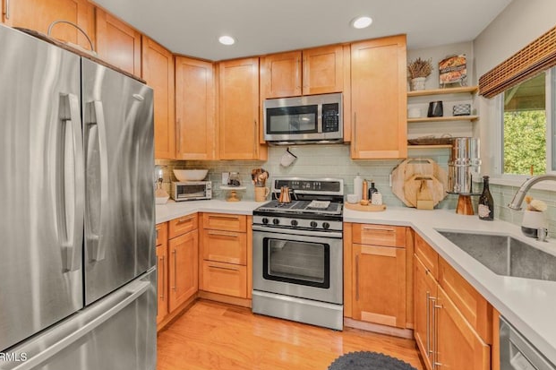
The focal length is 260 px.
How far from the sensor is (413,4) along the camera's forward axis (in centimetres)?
183

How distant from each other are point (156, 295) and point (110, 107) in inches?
43.0

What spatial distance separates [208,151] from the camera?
9.17 feet

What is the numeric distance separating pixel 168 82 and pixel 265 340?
245 centimetres

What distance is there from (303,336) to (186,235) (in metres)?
1.28

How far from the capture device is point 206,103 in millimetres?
2776

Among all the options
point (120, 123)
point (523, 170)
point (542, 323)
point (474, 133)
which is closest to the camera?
point (542, 323)

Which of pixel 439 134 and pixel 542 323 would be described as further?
pixel 439 134

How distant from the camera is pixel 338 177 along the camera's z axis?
107 inches

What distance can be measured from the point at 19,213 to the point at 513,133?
2.87m

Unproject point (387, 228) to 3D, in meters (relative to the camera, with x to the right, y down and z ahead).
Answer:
(0.84, 0.33, 2.04)

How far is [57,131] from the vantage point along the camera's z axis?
37.9 inches

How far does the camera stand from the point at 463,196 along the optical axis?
7.10ft

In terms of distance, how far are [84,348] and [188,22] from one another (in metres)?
2.17

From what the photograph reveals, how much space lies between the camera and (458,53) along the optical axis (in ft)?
7.90

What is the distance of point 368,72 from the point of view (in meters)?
2.35

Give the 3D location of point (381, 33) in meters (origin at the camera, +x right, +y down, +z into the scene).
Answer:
(0.87, -1.27, 2.22)

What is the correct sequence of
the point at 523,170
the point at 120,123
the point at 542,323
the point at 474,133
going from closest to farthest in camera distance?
1. the point at 542,323
2. the point at 120,123
3. the point at 523,170
4. the point at 474,133

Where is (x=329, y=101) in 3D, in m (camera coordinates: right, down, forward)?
(0.47, -0.77, 2.43)

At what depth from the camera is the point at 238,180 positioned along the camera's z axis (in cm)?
300

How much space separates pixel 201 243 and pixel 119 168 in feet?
4.60

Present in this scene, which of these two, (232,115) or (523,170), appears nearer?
(523,170)

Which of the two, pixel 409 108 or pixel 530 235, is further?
pixel 409 108
